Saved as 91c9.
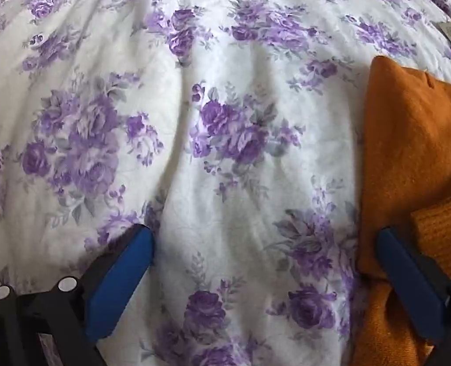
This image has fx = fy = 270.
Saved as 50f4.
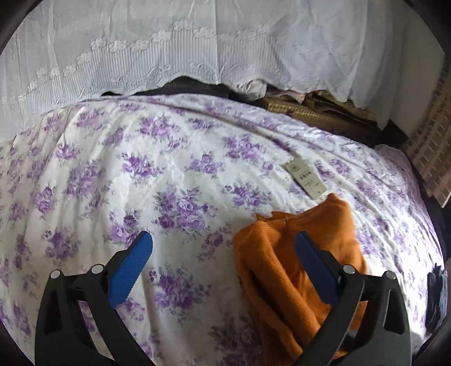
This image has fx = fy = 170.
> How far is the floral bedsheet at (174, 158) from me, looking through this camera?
26.2 centimeters
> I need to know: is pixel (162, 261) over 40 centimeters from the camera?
No
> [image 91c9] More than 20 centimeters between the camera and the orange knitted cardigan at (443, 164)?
No
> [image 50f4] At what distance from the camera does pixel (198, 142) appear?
29.4 centimeters
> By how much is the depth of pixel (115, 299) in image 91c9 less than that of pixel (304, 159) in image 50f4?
23.2 centimeters
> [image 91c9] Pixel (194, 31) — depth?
15.0 centimeters
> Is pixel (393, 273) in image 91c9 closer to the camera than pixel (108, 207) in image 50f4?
Yes
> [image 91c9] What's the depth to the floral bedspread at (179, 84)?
13.3 centimeters
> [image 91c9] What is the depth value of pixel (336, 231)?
11.3 centimeters
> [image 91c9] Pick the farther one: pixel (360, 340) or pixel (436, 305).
Pixel (360, 340)
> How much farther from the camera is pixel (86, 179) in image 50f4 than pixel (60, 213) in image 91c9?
8.5 centimeters
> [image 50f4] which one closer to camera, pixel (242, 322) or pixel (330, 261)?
Pixel (330, 261)
